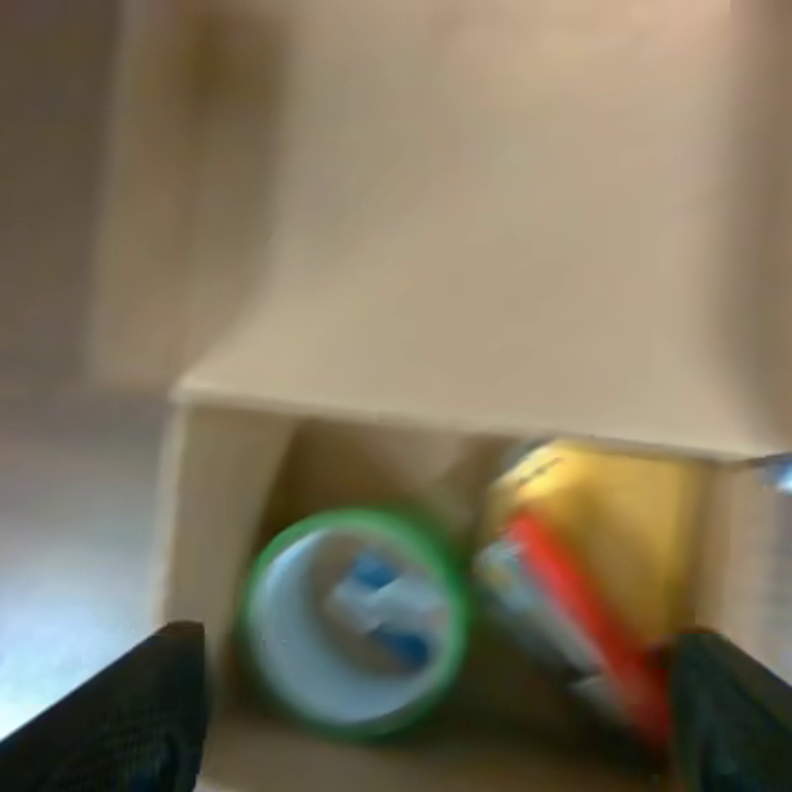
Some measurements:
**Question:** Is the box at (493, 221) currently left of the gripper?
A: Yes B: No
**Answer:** B: No

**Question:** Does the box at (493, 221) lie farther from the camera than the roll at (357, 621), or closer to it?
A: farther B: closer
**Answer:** B: closer

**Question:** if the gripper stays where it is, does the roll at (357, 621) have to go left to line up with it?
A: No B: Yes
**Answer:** A: No

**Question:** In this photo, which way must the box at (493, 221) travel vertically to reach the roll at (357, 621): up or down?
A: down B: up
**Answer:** A: down

